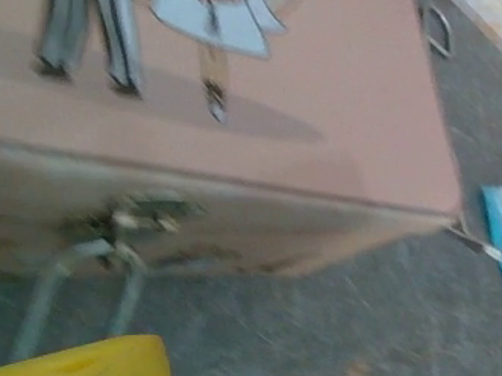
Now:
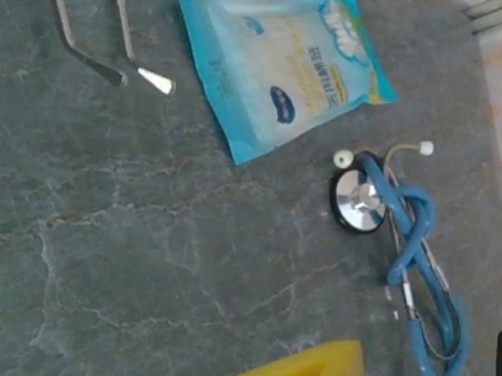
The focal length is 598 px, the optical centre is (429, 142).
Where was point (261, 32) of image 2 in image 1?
out of view
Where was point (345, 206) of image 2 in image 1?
out of view
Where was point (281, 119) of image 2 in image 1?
out of view
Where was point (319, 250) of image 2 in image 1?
out of view
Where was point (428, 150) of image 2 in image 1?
out of view
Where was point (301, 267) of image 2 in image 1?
out of view
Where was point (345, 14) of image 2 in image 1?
out of view
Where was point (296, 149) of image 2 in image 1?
out of view
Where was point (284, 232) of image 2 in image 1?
out of view
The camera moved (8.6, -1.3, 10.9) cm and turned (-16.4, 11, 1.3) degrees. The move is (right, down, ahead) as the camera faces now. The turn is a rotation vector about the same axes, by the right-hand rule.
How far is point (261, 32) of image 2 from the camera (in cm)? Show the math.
Match in image 1: out of view, so can't triangulate
Depth by eye ≈ 35.5 cm
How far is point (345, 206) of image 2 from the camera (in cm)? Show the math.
Match in image 1: out of view, so can't triangulate
Depth by eye ≈ 38.8 cm
